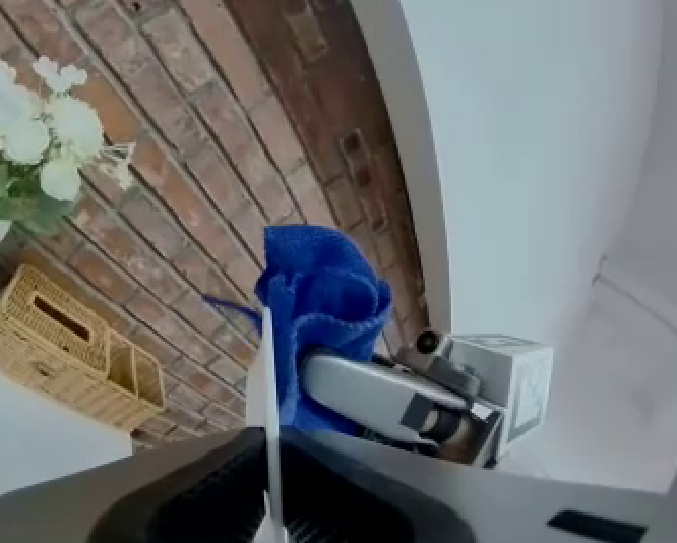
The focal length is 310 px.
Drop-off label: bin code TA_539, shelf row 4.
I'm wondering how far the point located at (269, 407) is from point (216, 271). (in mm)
445

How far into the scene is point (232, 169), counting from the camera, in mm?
435

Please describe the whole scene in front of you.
The view is tilted, with a brick-patterned wall on one side and a plain pale surface on the other. A rumpled blue cloth sits near the middle beside a rounded grey object and a white box. White flowers and a woven wicker basket are on the left, and part of a dark gripper shows at the bottom.

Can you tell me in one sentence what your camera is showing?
A blue cloth lies bunched up next to a grey object and a small white box, with a brick wall, a wicker basket and white flowers in the background.

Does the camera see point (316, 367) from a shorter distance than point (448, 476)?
no

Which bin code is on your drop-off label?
TA_539

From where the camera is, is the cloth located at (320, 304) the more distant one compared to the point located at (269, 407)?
yes

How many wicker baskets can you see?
Just one.

